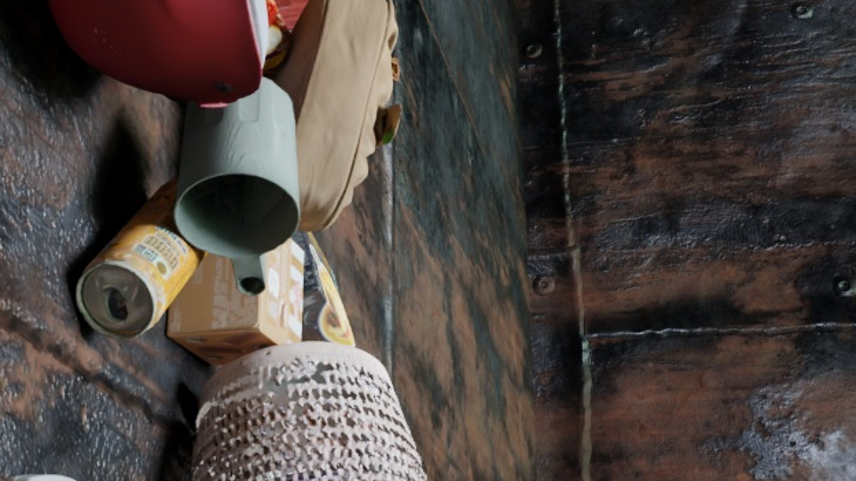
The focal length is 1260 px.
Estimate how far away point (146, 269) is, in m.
0.838
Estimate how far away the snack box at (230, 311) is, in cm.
98.5
